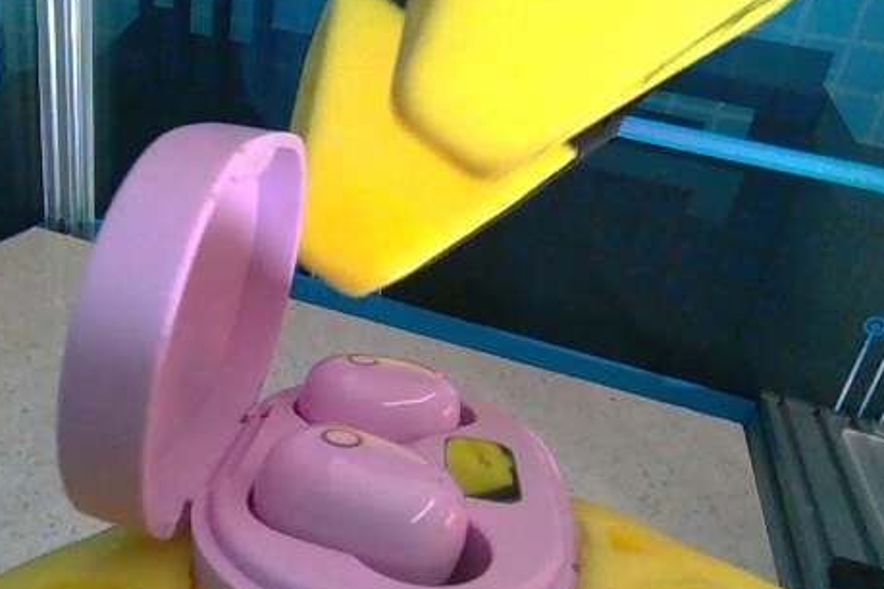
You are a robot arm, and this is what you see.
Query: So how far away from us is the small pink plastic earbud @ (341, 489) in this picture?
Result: Looks like 6.7 centimetres.
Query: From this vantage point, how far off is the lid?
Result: The camera is 8.5 centimetres from the lid.
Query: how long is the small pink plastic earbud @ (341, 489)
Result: 2.0 centimetres or so.
